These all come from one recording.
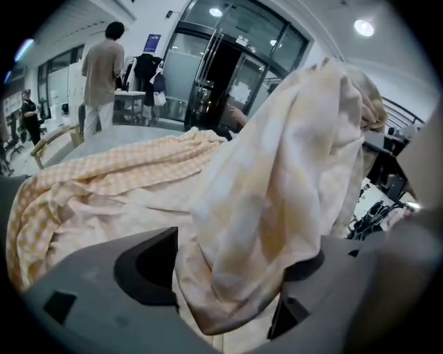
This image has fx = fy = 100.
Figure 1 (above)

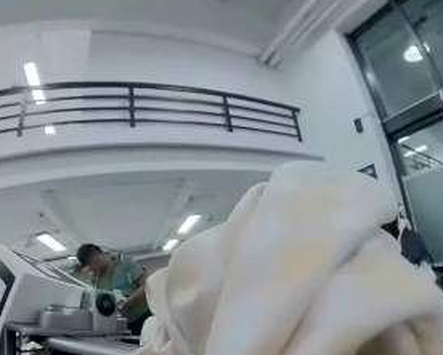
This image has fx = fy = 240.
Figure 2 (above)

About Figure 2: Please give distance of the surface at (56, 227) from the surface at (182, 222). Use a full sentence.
The real-world distance between the surface at (56, 227) and the surface at (182, 222) is approximately 2.27 meters.

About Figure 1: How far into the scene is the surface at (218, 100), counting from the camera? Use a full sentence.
The surface at (218, 100) has a depth from the camera of 2.51 meters.

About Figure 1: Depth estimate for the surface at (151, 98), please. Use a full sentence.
From the look of it, the surface at (151, 98) is 1.59 meters from the camera.

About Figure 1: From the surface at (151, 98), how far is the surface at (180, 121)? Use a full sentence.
distance from the surface at (151, 98) to the surface at (180, 121) is roughly 1.16 meters

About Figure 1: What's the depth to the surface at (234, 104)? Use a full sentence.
The surface at (234, 104) has a depth from the camera of 2.62 meters.

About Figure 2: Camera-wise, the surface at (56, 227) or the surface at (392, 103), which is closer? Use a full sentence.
In the comparison between the surface at (56, 227) and the surface at (392, 103), the closer to the camera is the surface at (392, 103).

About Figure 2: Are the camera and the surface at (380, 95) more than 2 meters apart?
Yes

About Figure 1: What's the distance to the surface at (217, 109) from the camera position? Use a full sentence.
The surface at (217, 109) appears at a camera distance of 2.67 meters.

